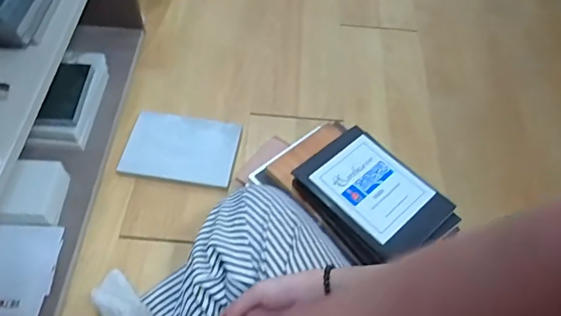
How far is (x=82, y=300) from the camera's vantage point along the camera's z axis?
71.2cm

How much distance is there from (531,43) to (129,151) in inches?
39.36

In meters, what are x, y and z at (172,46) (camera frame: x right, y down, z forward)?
(-0.245, -0.253, 1.010)

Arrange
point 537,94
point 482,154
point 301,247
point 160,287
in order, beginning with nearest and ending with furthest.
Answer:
point 301,247 < point 160,287 < point 482,154 < point 537,94

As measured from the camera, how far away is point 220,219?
25.09 inches

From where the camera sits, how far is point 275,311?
1.769 ft

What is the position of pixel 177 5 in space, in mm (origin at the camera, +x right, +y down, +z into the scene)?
(-247, -365, 1065)

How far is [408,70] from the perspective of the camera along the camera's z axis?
1061mm

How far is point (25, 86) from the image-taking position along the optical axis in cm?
62.1

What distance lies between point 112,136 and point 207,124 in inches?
7.52

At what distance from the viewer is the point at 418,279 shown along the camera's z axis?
512 mm

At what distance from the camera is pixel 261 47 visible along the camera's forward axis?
1.05 metres

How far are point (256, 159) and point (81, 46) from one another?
17.16 inches

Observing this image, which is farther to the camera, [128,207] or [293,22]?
[293,22]

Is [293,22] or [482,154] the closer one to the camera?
[482,154]

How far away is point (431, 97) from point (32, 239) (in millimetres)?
848

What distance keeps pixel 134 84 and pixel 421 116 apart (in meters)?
0.63

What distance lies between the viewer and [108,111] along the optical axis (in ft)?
2.94

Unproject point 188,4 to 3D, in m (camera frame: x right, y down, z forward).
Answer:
(-0.224, -0.375, 1.088)

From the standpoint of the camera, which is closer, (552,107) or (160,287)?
(160,287)

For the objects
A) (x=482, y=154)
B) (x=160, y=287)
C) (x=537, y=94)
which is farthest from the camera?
(x=537, y=94)

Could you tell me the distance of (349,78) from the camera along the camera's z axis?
1028mm

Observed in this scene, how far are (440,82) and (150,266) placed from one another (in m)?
0.75
